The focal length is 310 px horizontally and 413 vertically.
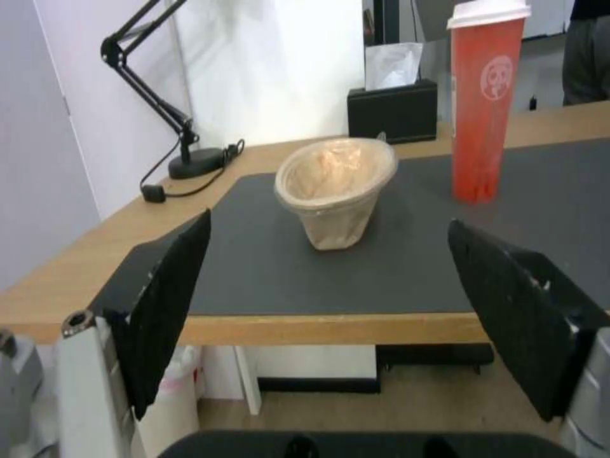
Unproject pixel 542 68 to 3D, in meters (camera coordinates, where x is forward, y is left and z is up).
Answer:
(2.417, -1.891, 0.962)

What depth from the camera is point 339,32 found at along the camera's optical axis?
0.802 metres

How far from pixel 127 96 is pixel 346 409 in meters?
1.063

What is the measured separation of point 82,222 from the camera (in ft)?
3.154

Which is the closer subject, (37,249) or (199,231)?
(199,231)

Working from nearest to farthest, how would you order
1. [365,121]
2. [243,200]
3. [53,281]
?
1. [53,281]
2. [243,200]
3. [365,121]

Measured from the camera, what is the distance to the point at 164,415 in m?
0.962

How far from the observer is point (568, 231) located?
0.329 metres

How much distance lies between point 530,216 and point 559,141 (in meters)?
0.289

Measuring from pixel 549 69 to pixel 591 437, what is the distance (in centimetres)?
315.6

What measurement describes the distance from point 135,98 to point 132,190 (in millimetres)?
219

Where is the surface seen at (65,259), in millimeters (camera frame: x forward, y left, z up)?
(476, 373, -35)

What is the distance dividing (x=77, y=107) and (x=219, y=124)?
0.444m

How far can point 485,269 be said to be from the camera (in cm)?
10.4

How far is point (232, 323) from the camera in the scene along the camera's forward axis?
312 mm

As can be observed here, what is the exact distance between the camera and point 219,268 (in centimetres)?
38.8

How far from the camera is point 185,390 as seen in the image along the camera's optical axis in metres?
1.006

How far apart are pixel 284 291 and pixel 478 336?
185 millimetres

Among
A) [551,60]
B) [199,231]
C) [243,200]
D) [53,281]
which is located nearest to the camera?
[199,231]

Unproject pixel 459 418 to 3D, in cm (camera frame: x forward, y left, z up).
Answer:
(103.1, -52.4, -47.6)

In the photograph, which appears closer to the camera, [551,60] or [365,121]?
[365,121]

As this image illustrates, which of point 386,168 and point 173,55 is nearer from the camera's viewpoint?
point 386,168

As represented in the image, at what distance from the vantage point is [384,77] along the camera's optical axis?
0.710m
